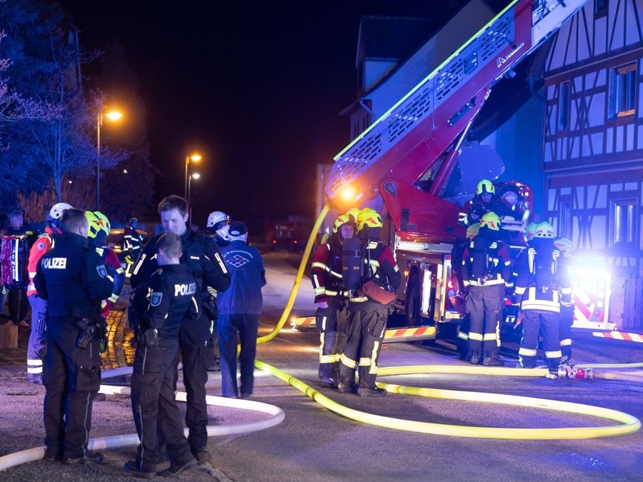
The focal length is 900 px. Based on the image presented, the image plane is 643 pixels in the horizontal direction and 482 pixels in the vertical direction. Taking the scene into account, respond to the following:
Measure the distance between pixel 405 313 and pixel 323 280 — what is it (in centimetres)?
526

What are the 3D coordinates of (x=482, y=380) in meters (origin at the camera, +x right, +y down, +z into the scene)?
(1.97, 1.71, 11.00)

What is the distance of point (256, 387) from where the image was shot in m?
10.1

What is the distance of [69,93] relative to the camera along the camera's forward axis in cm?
3402

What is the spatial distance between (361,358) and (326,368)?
80 cm

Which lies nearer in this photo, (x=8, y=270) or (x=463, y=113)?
(x=8, y=270)

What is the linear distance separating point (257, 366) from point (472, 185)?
21.4ft

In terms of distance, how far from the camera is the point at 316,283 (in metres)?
10.4

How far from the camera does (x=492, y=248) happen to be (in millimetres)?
11895

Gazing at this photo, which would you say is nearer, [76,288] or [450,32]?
[76,288]

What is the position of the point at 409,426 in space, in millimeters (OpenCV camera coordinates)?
(759, 1597, 7751)

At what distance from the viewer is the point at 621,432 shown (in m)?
7.76

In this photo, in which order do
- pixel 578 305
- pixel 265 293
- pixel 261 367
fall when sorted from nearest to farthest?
pixel 261 367 < pixel 578 305 < pixel 265 293

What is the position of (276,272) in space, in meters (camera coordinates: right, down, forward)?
(-1.66, 1.16, 33.28)

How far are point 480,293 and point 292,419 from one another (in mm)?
4571

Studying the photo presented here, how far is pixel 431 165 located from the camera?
1549 centimetres

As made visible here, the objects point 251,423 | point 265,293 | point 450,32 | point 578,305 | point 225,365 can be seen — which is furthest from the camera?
point 450,32

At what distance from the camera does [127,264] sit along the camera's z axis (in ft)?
47.2

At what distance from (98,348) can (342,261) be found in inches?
157

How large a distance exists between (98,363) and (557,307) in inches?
264

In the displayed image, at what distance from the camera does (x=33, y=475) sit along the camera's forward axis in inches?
237

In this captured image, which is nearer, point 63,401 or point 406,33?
point 63,401

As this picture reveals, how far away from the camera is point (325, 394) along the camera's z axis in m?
9.69
